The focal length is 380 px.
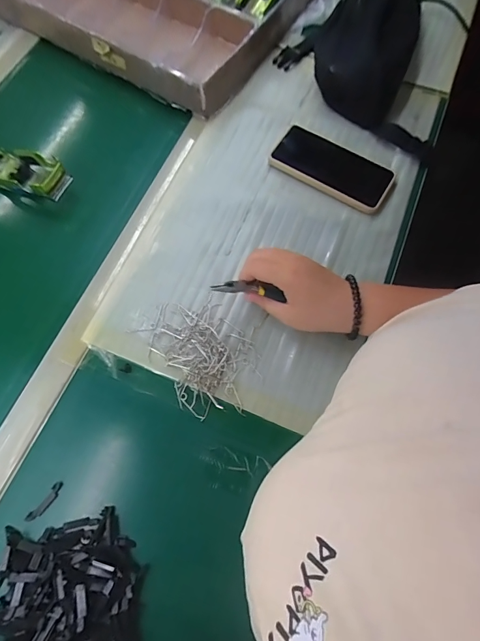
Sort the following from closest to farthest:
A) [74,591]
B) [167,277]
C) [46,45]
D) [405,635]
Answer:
[405,635] → [74,591] → [167,277] → [46,45]

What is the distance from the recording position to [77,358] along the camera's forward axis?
436 mm

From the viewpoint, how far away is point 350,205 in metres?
0.508

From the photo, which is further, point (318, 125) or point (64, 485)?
point (318, 125)

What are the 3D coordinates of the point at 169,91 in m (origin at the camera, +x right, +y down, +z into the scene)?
(-0.101, -0.330, 0.547)

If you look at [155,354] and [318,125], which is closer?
[155,354]

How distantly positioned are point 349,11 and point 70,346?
2.168 ft

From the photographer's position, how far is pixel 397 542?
19.8cm

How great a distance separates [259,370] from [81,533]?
0.240 m

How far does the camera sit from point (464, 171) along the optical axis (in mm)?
1166

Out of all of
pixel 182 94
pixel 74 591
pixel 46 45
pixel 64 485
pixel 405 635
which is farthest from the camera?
pixel 46 45

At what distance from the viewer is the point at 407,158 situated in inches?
20.67

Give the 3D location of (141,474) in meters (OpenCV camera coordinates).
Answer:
(-0.103, 0.160, 0.394)

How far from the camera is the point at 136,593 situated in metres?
0.352

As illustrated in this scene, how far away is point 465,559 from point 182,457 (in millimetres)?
282

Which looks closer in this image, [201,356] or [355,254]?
[201,356]

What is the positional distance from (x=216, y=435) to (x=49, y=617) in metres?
0.211

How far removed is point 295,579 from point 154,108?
605 mm

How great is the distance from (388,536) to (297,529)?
6.6 cm

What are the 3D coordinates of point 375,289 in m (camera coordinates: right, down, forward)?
(0.143, -0.033, 0.400)

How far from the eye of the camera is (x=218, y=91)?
538mm

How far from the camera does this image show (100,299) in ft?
1.495

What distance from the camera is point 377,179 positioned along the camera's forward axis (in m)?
0.498
